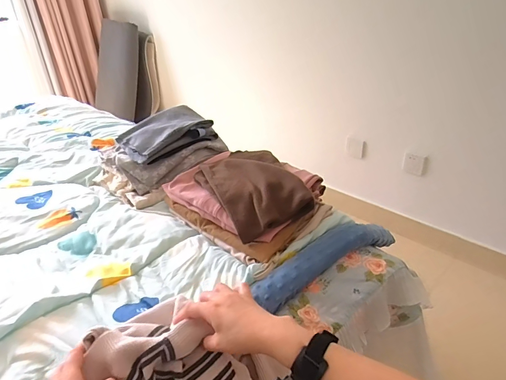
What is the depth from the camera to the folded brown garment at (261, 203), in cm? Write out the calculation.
Edges: (231, 153), (284, 223)
Actual size parallel to the image plane ≈ 19.5 cm
Apparent size = sqrt((284 - 231)^2 + (223 - 153)^2) = 88 px
Focal length ≈ 350 px
Depth = focal length * actual size / apparent size = 350 * 19.5 / 88 = 77.6 cm
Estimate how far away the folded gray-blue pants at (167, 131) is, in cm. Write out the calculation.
Edges: (125, 152), (211, 119)
Actual size parallel to the image plane ≈ 25.5 cm
Apparent size = sqrt((211 - 125)^2 + (152 - 119)^2) = 92 px
Depth = focal length * actual size / apparent size = 350 * 25.5 / 92 = 97.0 cm
